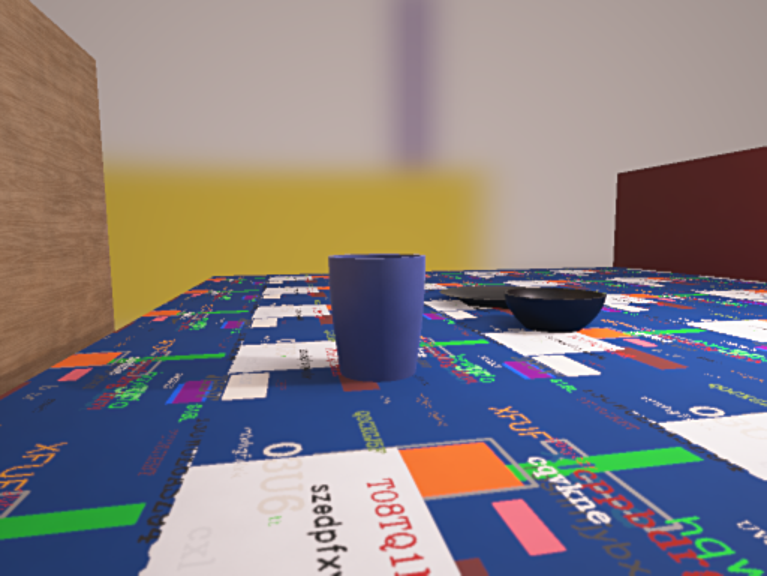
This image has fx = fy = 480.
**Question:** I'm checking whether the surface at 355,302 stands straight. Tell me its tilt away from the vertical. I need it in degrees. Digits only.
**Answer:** 4

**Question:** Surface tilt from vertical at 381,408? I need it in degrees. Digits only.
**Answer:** 90

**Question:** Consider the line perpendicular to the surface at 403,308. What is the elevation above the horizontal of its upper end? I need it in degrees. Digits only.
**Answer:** 4

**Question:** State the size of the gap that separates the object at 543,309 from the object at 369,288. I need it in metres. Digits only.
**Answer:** 0.168

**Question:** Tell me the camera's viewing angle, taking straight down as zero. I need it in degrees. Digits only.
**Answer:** 83

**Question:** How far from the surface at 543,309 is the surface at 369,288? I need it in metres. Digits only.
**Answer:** 0.240

